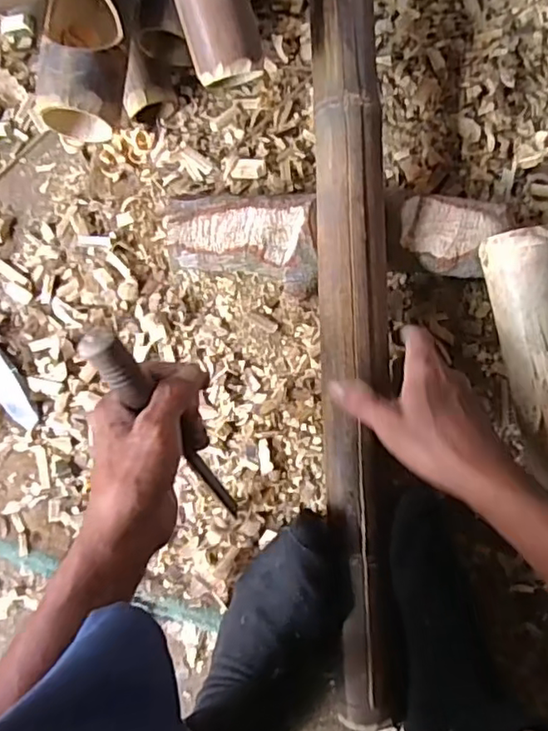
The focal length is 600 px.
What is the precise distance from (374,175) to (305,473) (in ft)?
0.915

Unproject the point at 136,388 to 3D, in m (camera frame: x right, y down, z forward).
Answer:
(-0.093, 0.015, 0.420)

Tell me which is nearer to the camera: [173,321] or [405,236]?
[405,236]

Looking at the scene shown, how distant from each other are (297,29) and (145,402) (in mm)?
434

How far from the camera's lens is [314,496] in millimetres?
572

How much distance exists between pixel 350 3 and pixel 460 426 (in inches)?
14.52

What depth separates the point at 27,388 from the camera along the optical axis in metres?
0.587

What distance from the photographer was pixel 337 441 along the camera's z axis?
50.7 centimetres

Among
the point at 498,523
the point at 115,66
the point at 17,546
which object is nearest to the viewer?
the point at 498,523

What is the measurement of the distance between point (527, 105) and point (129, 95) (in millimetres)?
400

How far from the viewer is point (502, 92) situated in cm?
58.0

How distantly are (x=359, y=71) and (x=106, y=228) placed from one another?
0.930ft

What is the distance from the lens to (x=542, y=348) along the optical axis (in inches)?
18.68

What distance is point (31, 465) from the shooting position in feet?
1.906

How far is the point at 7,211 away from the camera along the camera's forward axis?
2.039 feet

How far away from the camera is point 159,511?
1.336 ft

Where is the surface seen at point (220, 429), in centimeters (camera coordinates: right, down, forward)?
(-4.9, 6.0, 58.0)

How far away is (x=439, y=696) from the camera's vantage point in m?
0.472

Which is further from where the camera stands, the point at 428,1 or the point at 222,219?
the point at 428,1

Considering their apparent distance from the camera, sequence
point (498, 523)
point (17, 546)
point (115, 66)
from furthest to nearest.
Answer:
point (17, 546) → point (115, 66) → point (498, 523)

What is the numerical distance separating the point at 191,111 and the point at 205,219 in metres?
0.147

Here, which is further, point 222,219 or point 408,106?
point 408,106

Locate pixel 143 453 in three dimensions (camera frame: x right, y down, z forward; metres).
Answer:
(-0.083, 0.056, 0.395)
